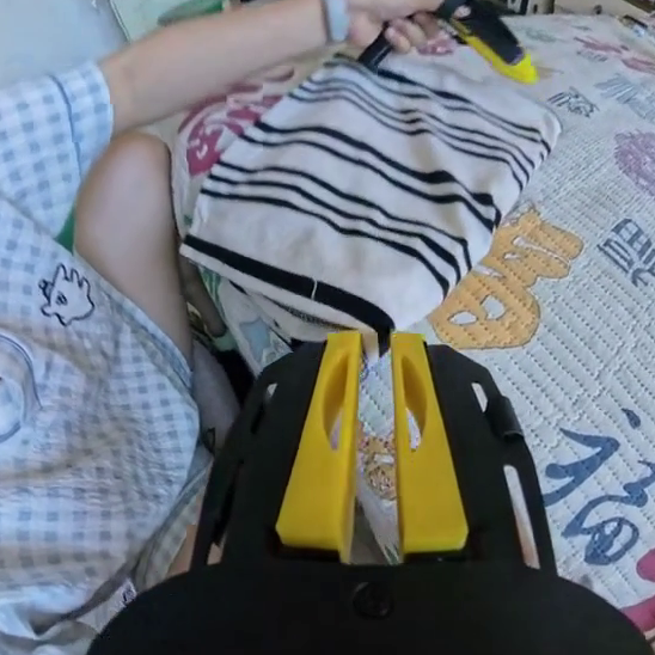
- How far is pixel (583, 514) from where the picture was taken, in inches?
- 5.9 inches.
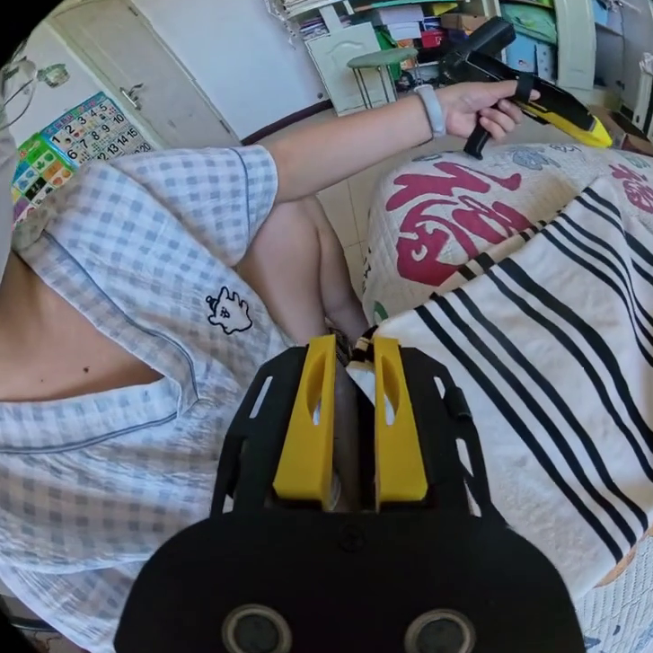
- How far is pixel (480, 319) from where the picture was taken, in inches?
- 6.6 inches.
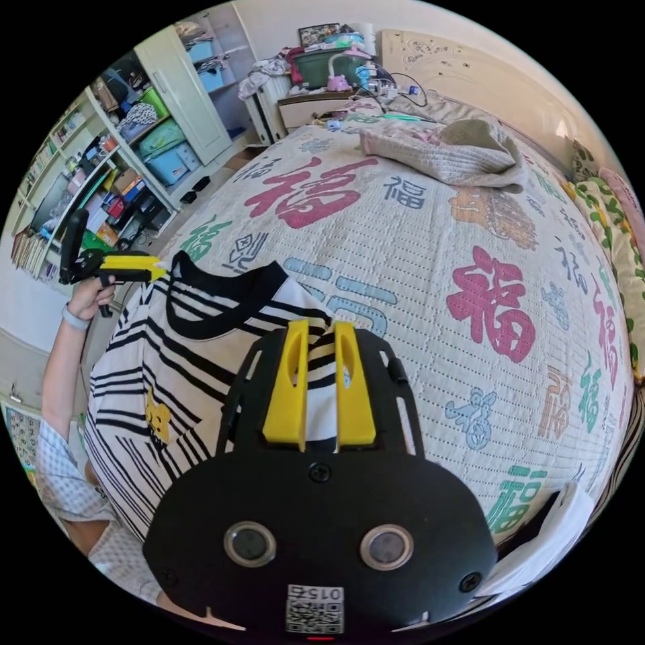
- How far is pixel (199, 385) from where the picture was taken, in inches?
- 6.9 inches.
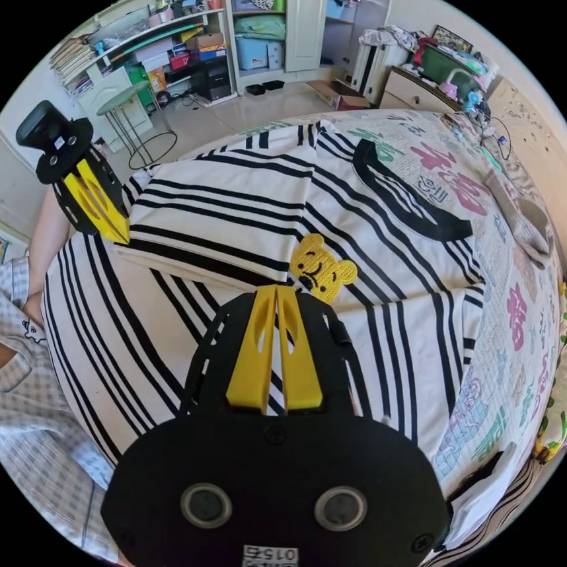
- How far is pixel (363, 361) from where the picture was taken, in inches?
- 6.1 inches.
